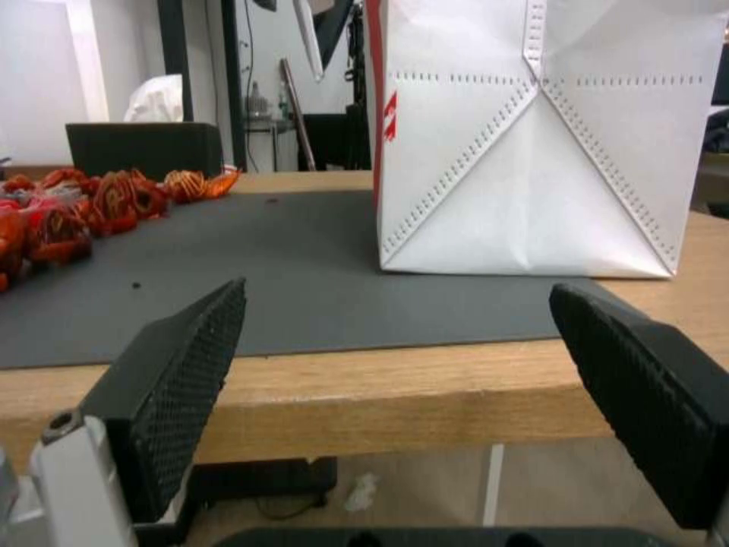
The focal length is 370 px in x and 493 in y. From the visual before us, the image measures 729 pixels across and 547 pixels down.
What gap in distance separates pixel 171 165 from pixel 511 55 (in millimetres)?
635

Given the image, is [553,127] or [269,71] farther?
[269,71]

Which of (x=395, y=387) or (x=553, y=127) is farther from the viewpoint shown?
(x=553, y=127)

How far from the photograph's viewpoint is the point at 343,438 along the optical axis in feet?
0.491

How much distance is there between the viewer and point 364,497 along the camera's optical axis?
1.143 m

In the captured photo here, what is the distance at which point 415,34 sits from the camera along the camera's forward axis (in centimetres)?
22.1

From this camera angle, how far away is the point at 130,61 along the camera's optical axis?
804mm

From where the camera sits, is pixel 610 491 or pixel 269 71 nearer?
pixel 610 491

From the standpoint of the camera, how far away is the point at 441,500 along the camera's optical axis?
1147 millimetres

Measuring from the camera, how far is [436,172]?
0.780 feet

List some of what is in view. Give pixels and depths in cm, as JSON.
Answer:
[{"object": "bag", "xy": [532, 153], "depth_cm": 23.2}]

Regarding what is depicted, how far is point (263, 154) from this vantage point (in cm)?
183.9

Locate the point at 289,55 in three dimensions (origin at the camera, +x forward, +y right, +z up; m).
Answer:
(2.649, -0.549, 1.190)

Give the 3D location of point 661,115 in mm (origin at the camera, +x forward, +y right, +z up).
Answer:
(217, 176, 71)

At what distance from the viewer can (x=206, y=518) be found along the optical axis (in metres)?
1.075

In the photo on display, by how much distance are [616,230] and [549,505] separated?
3.661 feet

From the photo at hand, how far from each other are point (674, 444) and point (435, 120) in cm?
18.7

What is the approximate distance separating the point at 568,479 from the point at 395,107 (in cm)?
130.0
